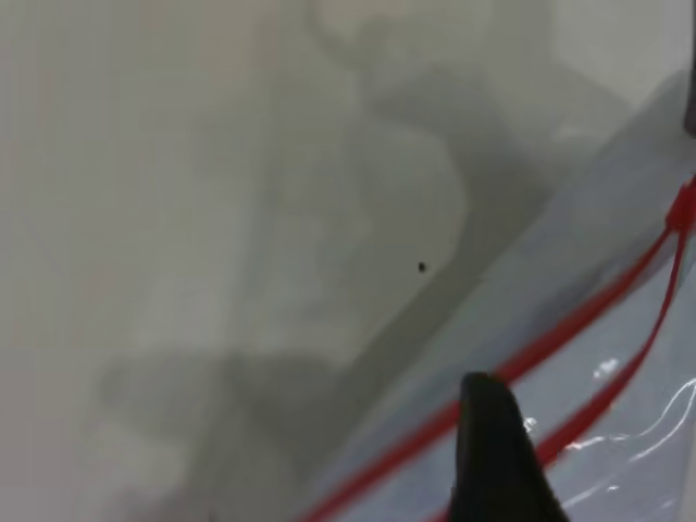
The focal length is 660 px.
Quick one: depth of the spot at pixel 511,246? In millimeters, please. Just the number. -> 326
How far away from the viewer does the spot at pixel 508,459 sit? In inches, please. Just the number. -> 3.7
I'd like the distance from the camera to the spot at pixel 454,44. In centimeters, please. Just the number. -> 34.2
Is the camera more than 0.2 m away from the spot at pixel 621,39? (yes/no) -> Yes.
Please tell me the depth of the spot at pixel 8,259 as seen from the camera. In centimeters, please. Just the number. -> 28.1
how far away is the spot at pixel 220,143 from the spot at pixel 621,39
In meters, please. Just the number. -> 0.222
